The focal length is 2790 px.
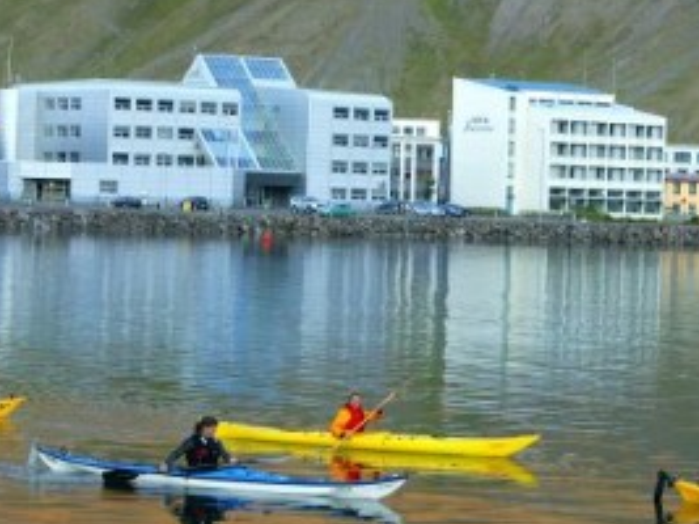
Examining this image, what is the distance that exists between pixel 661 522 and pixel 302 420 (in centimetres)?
1606

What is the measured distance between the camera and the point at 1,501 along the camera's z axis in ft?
145

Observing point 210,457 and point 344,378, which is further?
point 344,378

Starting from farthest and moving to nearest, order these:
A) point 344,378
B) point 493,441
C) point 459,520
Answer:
point 344,378, point 493,441, point 459,520

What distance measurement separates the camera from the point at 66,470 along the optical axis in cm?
4695

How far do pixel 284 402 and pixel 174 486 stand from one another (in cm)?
1733

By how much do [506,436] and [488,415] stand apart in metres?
4.36

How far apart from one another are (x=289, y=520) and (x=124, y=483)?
3658 millimetres

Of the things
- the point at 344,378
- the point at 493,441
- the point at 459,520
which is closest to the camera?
the point at 459,520

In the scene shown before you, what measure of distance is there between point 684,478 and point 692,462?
9.93ft

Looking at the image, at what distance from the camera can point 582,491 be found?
48161mm

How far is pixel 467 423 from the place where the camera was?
5951 cm

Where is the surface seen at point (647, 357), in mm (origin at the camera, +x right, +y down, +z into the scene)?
(8338, 2672, 77727)

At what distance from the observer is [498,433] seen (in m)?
57.3

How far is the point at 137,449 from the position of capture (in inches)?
2071

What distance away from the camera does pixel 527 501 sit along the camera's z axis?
4651cm

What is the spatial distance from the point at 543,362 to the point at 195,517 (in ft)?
108

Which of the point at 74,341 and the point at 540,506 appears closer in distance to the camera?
the point at 540,506

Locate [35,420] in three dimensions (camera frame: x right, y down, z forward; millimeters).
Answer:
(-6335, 3197, 56621)

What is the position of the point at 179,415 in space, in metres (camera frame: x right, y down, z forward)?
(-3.57, 3.21, 58.73)

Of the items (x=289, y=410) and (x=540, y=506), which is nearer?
(x=540, y=506)

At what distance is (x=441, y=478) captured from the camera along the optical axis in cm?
4973

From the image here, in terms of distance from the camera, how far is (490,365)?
2922 inches
